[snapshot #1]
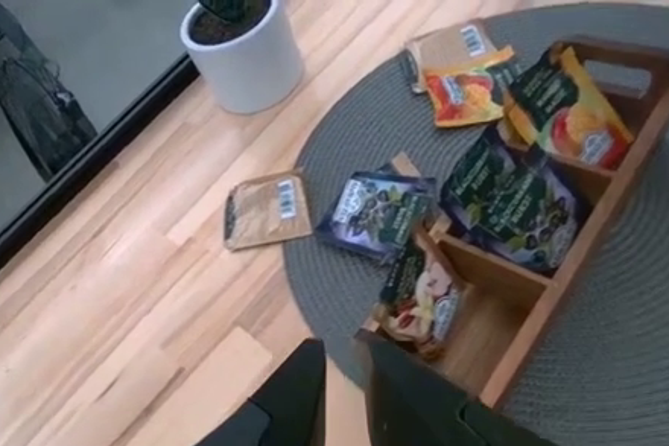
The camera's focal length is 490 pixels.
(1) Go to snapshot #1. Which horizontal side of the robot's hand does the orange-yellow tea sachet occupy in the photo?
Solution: Right
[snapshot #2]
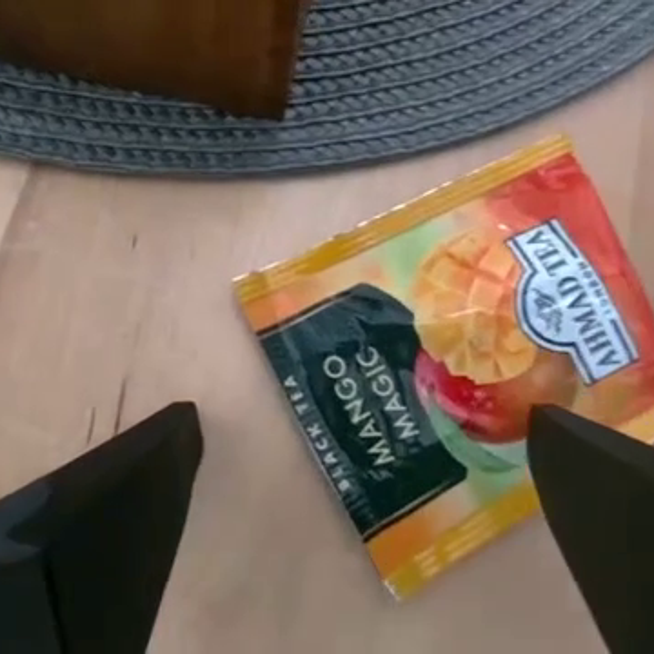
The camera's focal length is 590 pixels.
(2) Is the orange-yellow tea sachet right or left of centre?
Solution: Right
